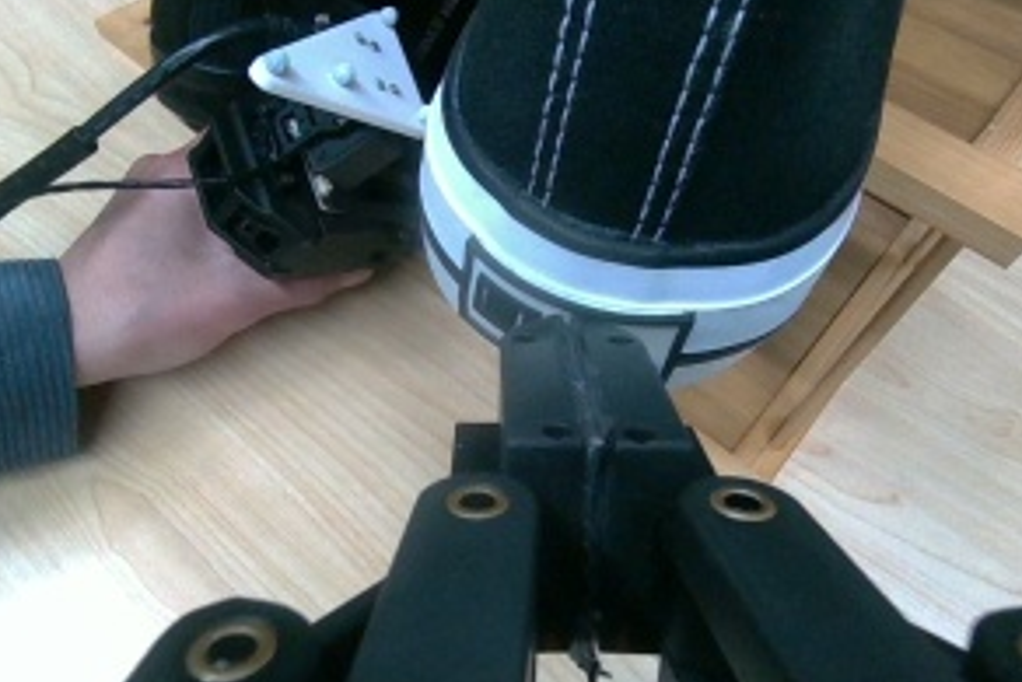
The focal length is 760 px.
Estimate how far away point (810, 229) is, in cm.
13.9
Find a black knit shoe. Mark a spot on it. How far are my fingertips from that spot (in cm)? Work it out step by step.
Where the fingertips would meet: pixel (549, 393), depth ≈ 11.2 cm
Black knit shoe: pixel (656, 110), depth ≈ 12.7 cm
Ahead = object depth − fingertip depth = 12.7 − 11.2 = 1.5 cm
Right of the fingertips ≈ 1.9 cm
Down from the fingertips ≈ -4.6 cm
Distance = √(ahead² + right² + down²) = √(1.5² + 1.9² + (-4.6)²) = 5.2 cm
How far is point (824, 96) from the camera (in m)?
0.125
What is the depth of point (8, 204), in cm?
28.2
